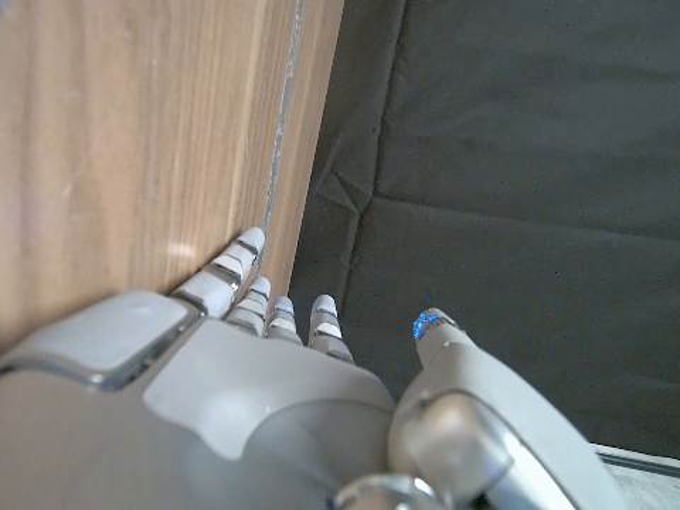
I'm checking: the surface at (344, 214) further than 80 cm from the camera? -> No
Estimate the true distance between the surface at (118, 54) and the surface at (344, 214). Use cm. -> Approximately 47.3 cm
Need to know the nearer one: the surface at (679, 414) or the surface at (114, 68). -> The surface at (114, 68)
Measure the surface at (679, 414) to the surface at (274, 432), straight line. Use cm. -> Approximately 78.8 cm
The surface at (118, 54) is how far from the camera? Use cm. -> Approximately 6.0 cm
From this vantage point, how far off is the surface at (274, 432)? Use cm. -> Approximately 5.7 cm
the camera and the surface at (84, 172) more than 9 cm apart? -> No
